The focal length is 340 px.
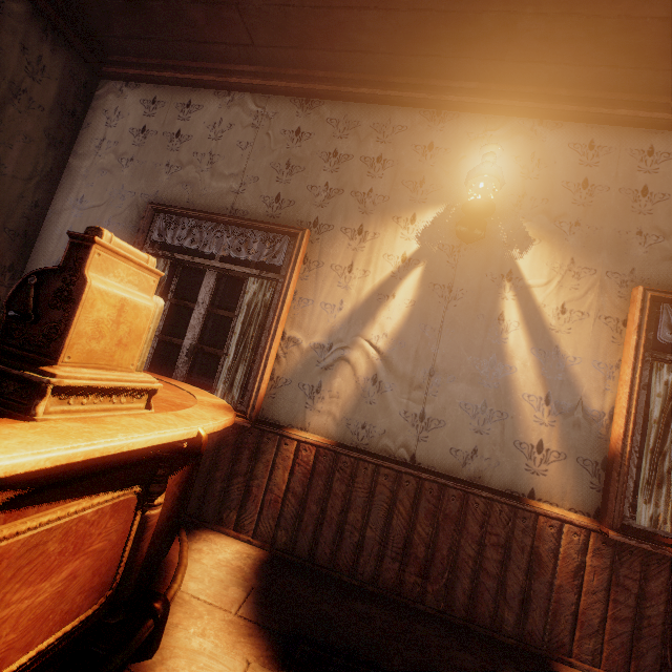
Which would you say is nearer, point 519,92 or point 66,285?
point 66,285

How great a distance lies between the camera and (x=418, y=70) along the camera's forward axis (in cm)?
279

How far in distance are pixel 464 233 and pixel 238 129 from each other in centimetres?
230

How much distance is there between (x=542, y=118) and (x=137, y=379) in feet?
11.1

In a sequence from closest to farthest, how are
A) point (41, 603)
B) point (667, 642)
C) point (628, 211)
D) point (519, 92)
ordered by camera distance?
point (41, 603) → point (667, 642) → point (628, 211) → point (519, 92)

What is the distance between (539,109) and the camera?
2.64 meters

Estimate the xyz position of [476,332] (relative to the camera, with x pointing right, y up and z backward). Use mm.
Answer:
(1045, 27, -2504)

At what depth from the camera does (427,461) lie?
7.88 feet

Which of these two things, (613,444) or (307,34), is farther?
(307,34)

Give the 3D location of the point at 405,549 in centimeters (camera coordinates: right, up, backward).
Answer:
(48, -146, -229)

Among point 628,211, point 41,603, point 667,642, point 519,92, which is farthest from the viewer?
point 519,92

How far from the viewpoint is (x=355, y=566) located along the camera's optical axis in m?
2.32

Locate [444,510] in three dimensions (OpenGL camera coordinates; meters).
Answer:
(0.74, -1.19, -2.29)

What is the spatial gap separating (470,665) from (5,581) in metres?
2.21

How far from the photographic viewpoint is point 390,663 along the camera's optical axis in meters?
1.71

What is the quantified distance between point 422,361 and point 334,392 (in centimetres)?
71

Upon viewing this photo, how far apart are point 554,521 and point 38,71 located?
5518mm

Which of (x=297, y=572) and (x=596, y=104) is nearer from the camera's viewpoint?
(x=297, y=572)

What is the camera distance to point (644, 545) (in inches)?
79.0

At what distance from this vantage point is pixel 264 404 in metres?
2.67

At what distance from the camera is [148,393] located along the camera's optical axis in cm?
139

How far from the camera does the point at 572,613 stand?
2080 millimetres

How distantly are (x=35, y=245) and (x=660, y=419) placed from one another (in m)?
5.39
